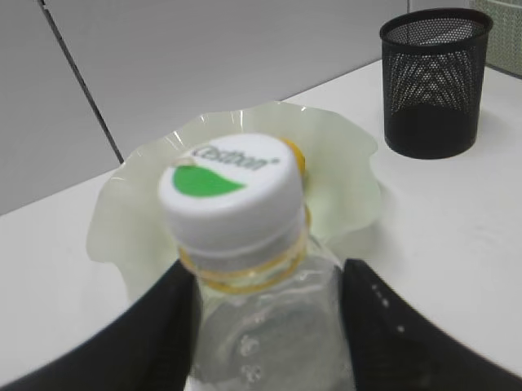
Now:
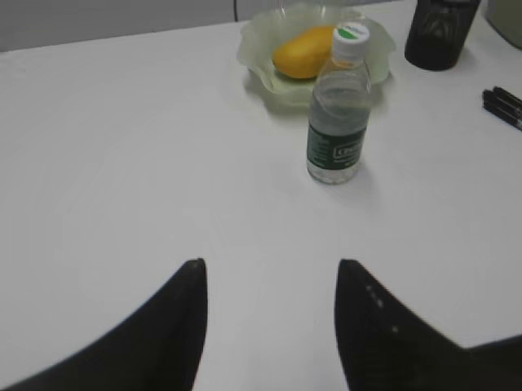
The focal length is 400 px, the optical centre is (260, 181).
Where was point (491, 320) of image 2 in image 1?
out of view
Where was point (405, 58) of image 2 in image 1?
[392, 149]
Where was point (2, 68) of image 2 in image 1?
out of view
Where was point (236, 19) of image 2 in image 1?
[121, 161]
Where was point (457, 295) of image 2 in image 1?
out of view
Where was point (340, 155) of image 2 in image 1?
out of view
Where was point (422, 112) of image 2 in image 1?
[469, 246]
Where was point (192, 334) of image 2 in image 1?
on the gripper
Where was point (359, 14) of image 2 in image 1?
[294, 107]
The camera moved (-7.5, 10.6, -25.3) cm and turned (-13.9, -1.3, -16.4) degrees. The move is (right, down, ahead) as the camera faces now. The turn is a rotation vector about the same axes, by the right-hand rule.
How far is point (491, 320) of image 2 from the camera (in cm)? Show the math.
Match in image 1: out of view, so can't triangulate
Depth by eye ≈ 34.1 cm
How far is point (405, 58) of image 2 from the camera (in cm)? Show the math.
Match in image 1: (392, 149)
Lens distortion: small
Corrected for the turn = (392, 149) rotated by (13.9, 1.3, 16.4) degrees = (425, 91)
Shift in y = 91 − 58 = 33 px
Pixels from centre = 91 − 181 = -90 px
Depth = (focal length × move down − pixels from centre × move ahead) / shift = (400 × 10.6 − (-90) × (-25.3)) / 33 = (4240 − 2277) / 33 = 1963 / 33 = 59.5 cm
